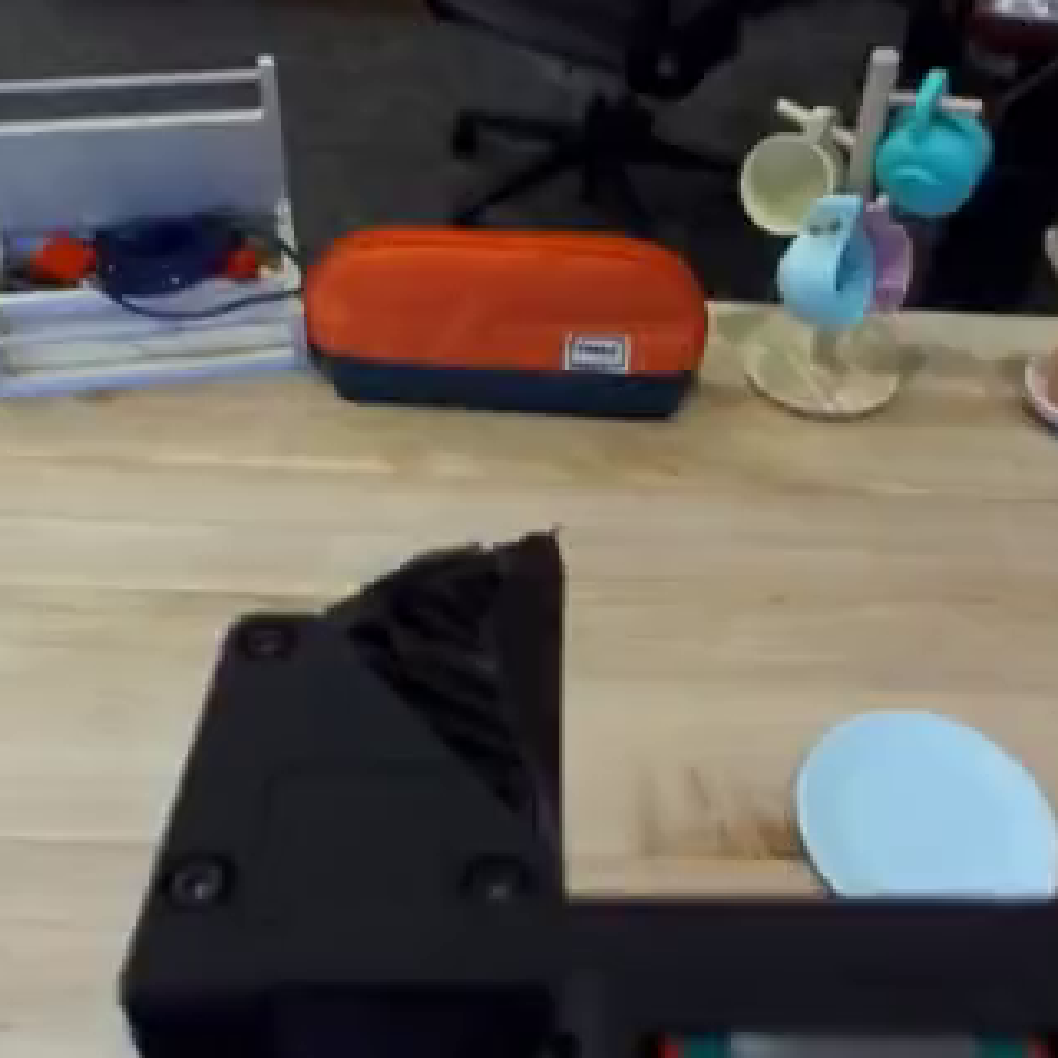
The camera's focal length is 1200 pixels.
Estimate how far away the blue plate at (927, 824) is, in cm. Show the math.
True size ~ 11.2 cm
Edge pixels: (798, 805), (1046, 805)
Apparent size = 1046 - 798 = 248 px
Distance from the camera = focal length * true size / apparent size = 1200 * 11.2 / 248 = 54.2 cm
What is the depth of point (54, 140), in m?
0.693
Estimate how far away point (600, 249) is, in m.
0.679
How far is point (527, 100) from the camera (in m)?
2.799
